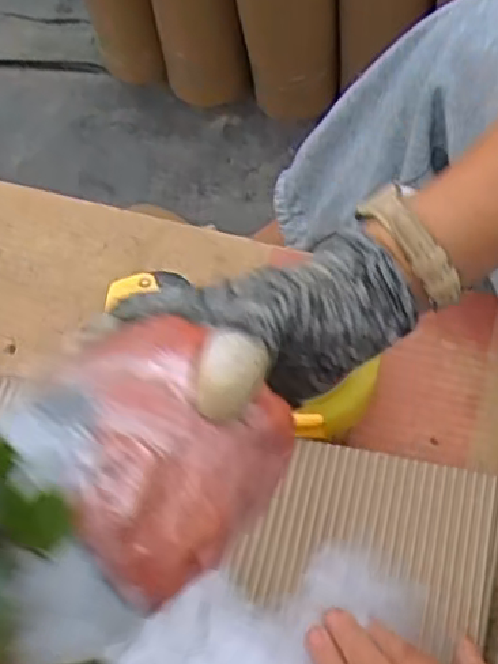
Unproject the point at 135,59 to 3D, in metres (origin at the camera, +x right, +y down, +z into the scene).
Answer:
(-0.122, -0.298, 0.897)

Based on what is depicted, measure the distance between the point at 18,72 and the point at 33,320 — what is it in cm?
47.6

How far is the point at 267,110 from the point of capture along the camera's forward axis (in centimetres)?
89.3

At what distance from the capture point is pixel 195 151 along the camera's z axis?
897mm

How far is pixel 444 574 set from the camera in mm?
446

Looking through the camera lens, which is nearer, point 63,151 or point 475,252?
point 475,252

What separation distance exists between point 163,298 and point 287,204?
30.9 centimetres

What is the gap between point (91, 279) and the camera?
586mm

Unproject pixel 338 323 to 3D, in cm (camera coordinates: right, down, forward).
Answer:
(3.6, -0.3, 32.1)

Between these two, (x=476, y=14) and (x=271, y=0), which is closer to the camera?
(x=476, y=14)

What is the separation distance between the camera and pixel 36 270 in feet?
1.95

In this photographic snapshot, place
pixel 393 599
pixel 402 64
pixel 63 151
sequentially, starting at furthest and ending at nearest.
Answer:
pixel 63 151 → pixel 402 64 → pixel 393 599

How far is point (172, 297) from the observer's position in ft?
1.13

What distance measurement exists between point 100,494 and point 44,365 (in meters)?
0.32

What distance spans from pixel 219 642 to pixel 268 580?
42mm

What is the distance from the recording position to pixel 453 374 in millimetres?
547

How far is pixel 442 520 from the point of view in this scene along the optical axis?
1.520ft

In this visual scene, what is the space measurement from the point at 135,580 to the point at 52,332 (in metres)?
0.34

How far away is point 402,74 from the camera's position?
524 millimetres

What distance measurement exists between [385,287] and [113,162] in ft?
2.00

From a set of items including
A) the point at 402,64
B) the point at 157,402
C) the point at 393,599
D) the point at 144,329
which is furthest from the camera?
the point at 402,64

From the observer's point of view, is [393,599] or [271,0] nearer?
[393,599]

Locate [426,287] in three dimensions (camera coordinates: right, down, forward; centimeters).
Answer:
(7.4, -1.8, 32.9)
